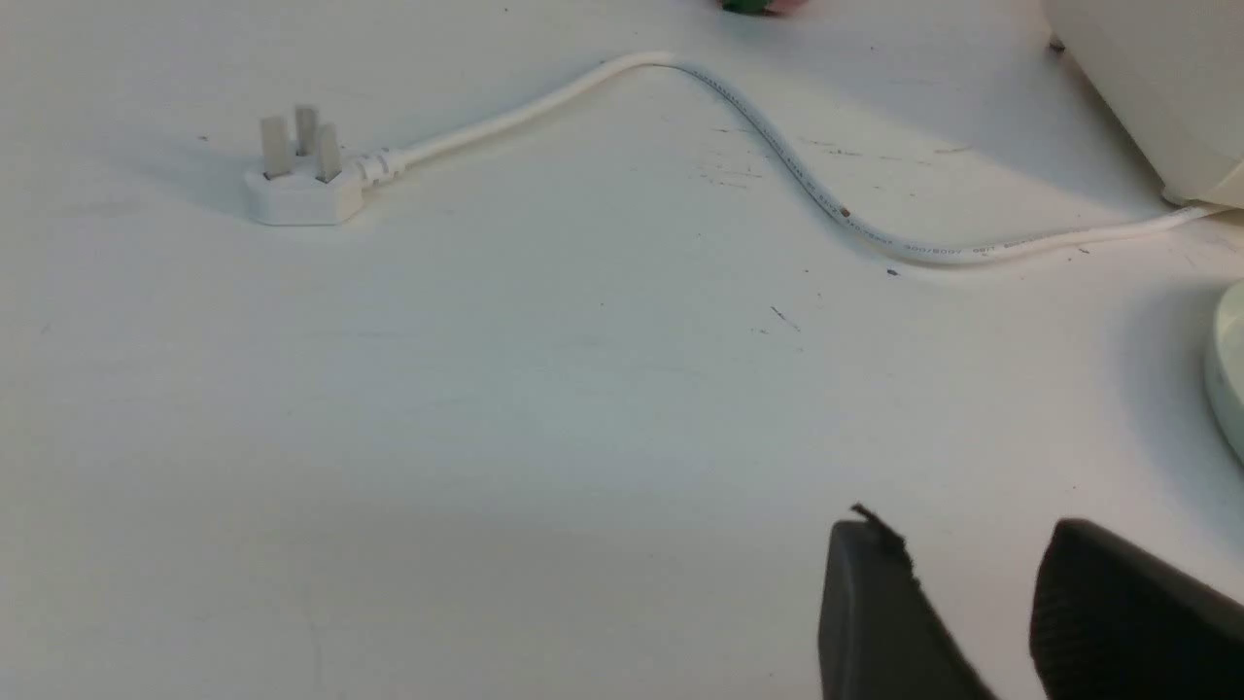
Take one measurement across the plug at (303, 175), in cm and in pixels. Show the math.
Physical size ≈ 4.0 cm
Endpoints: (303, 105), (303, 225)
Size in pixels = 225 - 105 = 120 px
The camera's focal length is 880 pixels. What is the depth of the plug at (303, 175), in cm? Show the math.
Distance from the camera = focal length × physical size / size in pixels = 880 × 4.0 / 120 = 29.3 cm
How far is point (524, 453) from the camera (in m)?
0.237
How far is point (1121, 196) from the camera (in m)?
0.429
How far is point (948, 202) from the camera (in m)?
0.390
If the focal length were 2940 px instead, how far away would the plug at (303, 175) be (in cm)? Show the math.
Distance from the camera = focal length × physical size / size in pixels = 2940 × 4.0 / 120 = 98.0 cm
